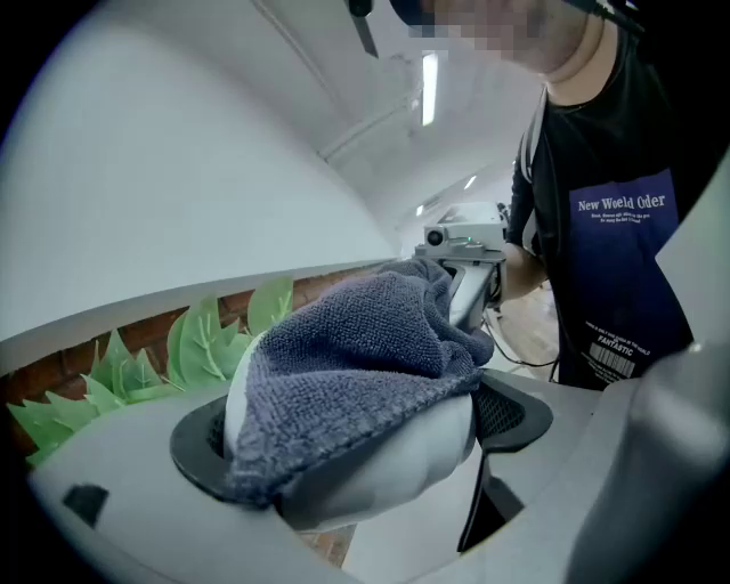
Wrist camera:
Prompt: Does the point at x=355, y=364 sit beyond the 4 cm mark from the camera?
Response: yes

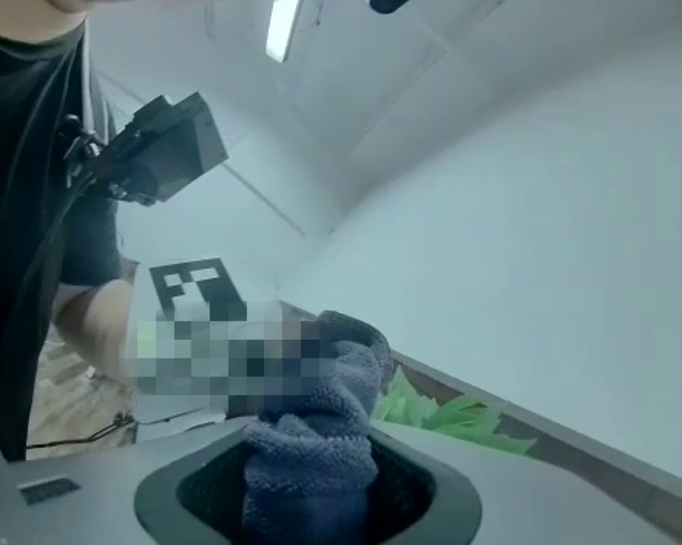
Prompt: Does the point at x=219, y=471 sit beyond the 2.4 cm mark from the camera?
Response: yes

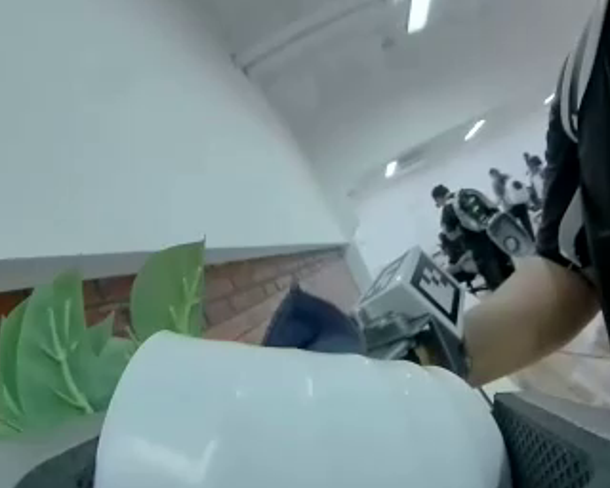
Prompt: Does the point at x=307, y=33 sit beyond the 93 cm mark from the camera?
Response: yes

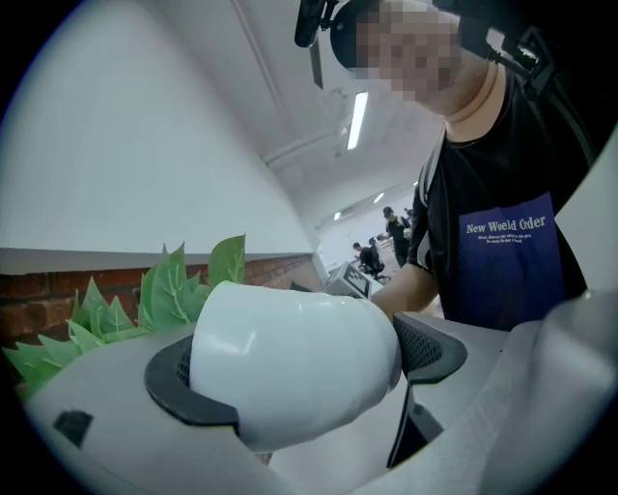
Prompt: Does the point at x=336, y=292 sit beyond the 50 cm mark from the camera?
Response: no

